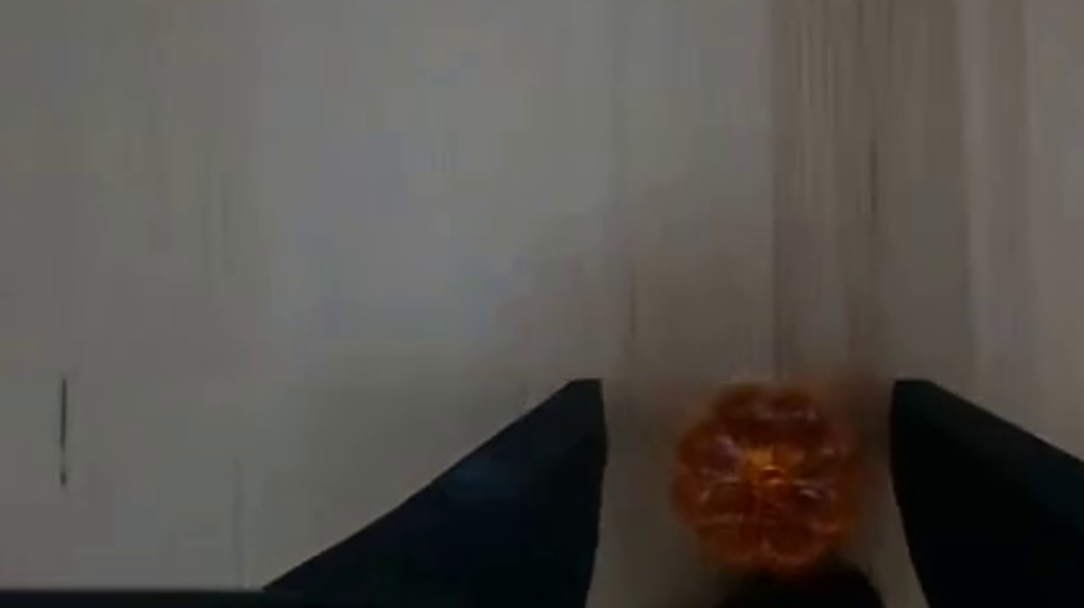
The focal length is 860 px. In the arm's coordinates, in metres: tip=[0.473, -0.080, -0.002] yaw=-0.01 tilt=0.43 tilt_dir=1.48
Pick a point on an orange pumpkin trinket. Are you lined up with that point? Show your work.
Orange pumpkin trinket: at (766, 478)
Spot straight below the gripper: (749, 413)
Gap right in the image: about 0.001 m
Gap up in the image: about -0.007 m
Image right, in the arm's axes = (cos(yaw), sin(yaw)) = (cos(-0.01), sin(-0.01)) = (1.000, -0.010)
Image up, in the arm's axes = (-sin(yaw), cos(yaw)) = (0.010, 1.000)
Move = gap right * image right + gap up * image up = 0.001 * (1.000, -0.010) + (-0.007) * (0.010, 1.000) = (0.001, -0.007) m
Target = tip + move = (0.473, -0.080) + (0.001, -0.007) = (0.474, -0.087) m
Distance to move = sqrt(0.001^2 + (-0.007)^2) = 0.007 m
Lined up (within 0.02 m)? 0.007 < 0.02, so yes
